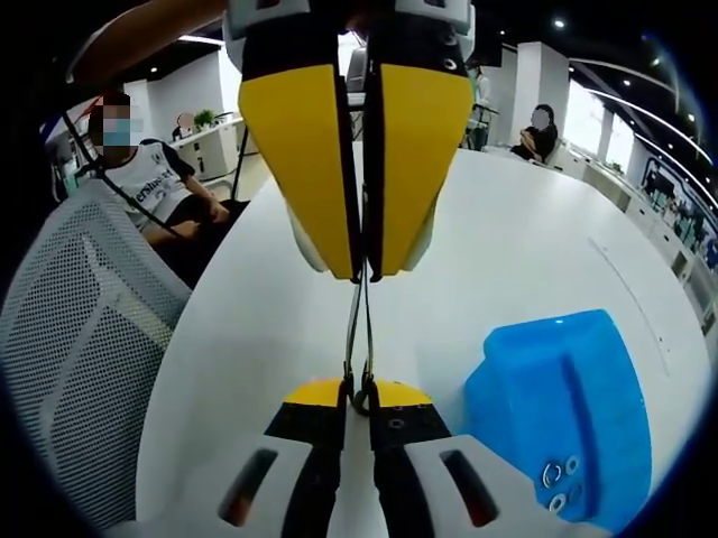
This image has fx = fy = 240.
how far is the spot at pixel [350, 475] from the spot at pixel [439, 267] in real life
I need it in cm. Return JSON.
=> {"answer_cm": 18.3}
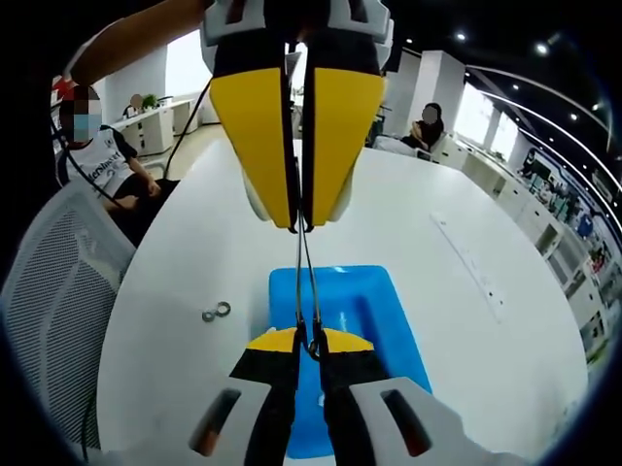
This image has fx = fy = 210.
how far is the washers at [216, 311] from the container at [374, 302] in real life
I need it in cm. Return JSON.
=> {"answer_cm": 17.6}
